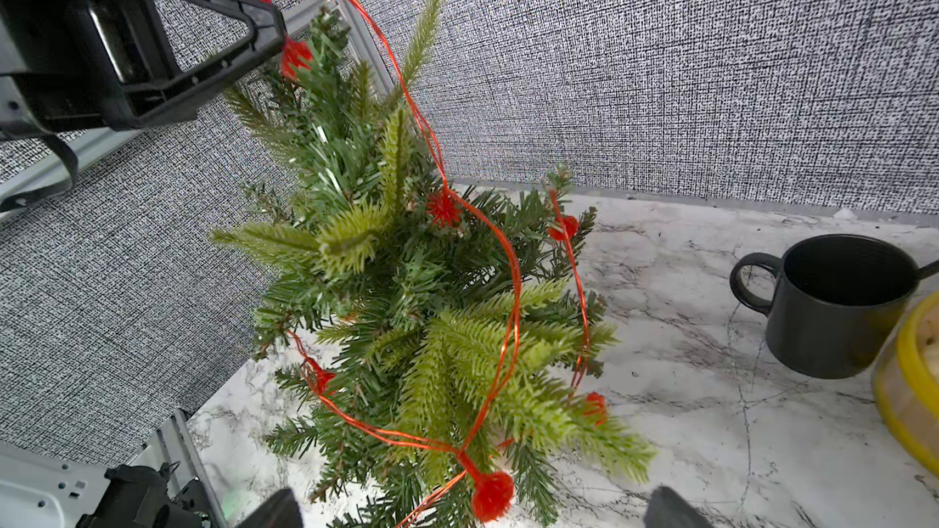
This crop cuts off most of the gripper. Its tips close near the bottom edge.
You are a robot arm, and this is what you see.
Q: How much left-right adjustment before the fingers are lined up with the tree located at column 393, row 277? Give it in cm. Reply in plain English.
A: Maybe 4.4cm to the left.
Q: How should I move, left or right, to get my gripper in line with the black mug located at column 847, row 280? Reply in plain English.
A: Right.
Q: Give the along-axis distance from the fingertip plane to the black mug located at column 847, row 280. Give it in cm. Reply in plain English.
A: Something like 24.8cm.
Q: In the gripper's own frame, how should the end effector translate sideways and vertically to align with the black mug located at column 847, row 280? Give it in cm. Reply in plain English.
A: Move the gripper 33.7cm to the right and 4.3cm down.
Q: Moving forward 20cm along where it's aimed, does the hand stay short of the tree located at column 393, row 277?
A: No.
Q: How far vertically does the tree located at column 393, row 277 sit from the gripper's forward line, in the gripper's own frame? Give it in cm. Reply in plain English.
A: Moving 1.1cm up aligns it.
